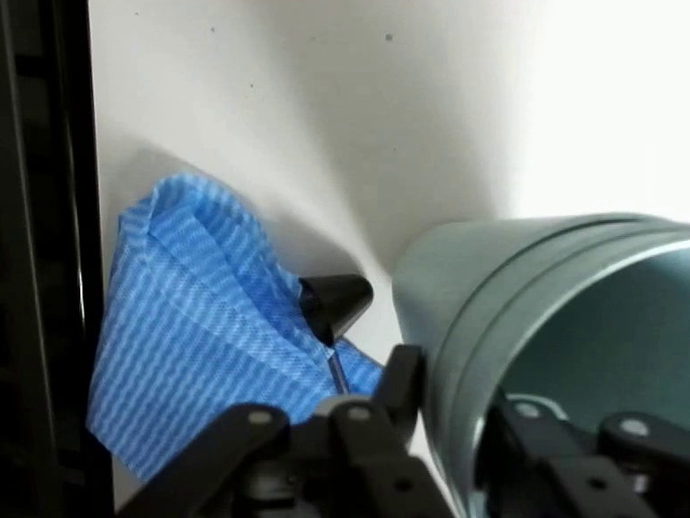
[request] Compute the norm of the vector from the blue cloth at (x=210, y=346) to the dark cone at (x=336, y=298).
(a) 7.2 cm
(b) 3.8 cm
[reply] a
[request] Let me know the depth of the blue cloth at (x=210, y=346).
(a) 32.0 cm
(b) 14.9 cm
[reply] a
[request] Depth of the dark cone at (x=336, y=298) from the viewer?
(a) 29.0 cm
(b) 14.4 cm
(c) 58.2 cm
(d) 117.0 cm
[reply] a
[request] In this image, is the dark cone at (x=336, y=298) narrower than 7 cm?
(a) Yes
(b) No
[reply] a
